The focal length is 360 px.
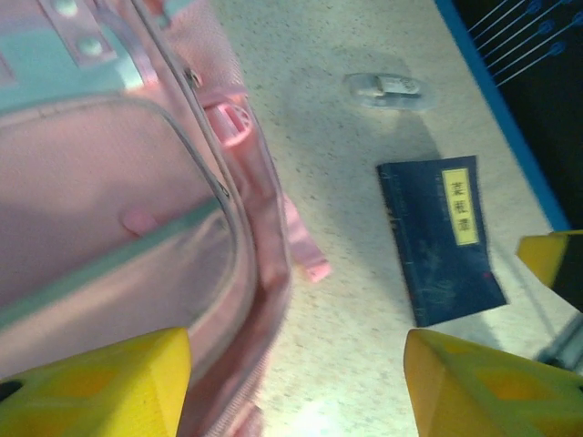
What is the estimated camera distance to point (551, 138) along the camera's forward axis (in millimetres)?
569

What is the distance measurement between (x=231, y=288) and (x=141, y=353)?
5.81 inches

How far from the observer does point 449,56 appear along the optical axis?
554 mm

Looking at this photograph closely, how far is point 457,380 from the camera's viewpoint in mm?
65

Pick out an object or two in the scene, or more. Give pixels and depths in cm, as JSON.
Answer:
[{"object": "backpack", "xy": [109, 200], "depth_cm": 20.7}]

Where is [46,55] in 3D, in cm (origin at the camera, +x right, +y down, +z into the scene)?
(-15.5, -10.3, 22.2)

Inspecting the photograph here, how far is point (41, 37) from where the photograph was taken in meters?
0.225

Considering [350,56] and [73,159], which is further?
[350,56]

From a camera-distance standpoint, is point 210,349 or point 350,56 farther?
point 350,56

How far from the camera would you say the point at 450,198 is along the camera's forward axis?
425 millimetres

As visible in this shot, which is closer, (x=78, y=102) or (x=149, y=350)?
(x=149, y=350)

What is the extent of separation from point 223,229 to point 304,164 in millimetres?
174

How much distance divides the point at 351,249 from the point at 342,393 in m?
0.134

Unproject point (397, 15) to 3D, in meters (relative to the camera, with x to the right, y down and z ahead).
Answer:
(0.158, -0.301, 0.523)

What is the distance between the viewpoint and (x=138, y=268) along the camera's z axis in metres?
0.196

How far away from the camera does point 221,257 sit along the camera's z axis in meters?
0.212

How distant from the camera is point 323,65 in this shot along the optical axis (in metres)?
0.422

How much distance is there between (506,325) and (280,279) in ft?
1.141
